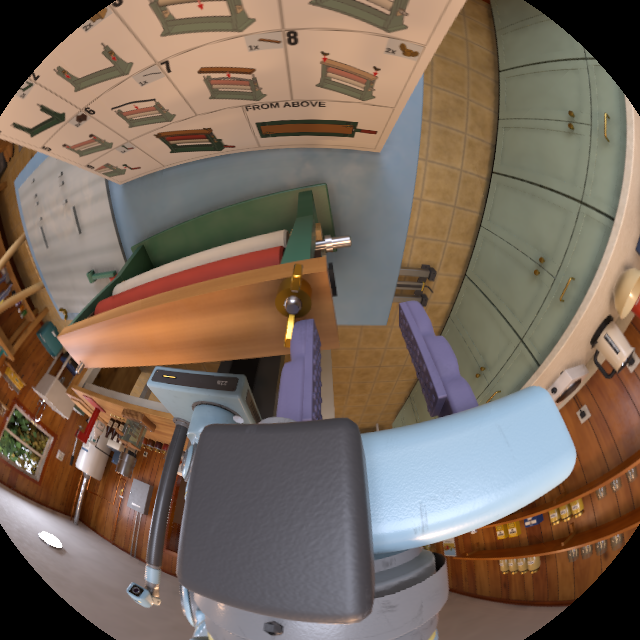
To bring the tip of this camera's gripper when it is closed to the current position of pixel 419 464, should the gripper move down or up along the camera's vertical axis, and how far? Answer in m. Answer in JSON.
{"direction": "down", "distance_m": 0.028}

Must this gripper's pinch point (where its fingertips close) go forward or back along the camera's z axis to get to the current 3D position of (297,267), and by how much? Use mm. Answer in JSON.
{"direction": "back", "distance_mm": 25}

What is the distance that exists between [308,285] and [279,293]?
1.6cm

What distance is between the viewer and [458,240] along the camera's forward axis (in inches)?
46.31

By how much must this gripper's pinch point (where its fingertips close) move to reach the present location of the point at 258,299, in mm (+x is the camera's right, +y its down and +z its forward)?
(-33, -16, 4)

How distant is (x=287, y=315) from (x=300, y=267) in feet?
0.10

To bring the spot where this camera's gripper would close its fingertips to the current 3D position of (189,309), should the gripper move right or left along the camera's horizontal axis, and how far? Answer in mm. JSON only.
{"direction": "left", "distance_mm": 80}

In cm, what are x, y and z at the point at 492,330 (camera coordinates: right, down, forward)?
(92.5, 5.6, 98.4)

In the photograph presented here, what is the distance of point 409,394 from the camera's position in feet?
7.29

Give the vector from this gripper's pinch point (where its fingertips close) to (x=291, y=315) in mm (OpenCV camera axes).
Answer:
(-14, -7, -4)

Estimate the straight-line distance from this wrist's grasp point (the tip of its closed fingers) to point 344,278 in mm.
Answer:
270

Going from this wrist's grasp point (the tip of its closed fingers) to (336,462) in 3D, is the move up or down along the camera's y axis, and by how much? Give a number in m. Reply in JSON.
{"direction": "down", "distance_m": 0.016}

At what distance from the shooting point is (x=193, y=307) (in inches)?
4.92

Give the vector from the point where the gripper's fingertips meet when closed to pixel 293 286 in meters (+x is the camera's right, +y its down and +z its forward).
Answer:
(-0.010, -0.019, -0.026)

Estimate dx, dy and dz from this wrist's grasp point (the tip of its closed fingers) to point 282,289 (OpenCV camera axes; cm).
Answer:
(-1.7, -1.9, -1.2)

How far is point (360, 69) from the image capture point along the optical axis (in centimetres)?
10.2

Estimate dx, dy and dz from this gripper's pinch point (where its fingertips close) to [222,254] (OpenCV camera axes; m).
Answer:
(-0.096, -0.070, 0.088)

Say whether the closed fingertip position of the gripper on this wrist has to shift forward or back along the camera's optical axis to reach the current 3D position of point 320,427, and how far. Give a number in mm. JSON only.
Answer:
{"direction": "back", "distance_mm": 84}

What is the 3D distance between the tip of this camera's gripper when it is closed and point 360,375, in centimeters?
195.1
